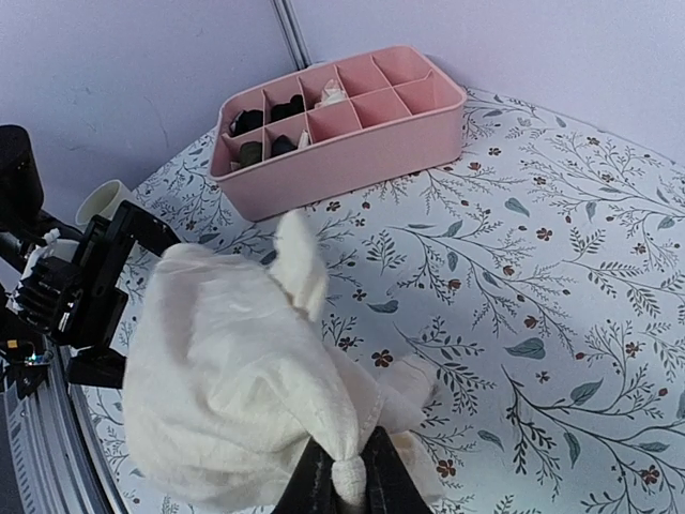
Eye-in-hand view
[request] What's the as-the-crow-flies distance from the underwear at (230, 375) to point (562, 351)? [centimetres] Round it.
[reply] about 26 cm
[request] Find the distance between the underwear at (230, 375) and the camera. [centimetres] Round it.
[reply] about 10 cm
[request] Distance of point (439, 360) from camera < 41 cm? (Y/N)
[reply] Y
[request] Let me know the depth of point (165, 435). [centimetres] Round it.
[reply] about 10 cm
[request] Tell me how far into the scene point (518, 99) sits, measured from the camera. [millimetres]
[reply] about 478 mm
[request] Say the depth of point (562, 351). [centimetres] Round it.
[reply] about 25 cm
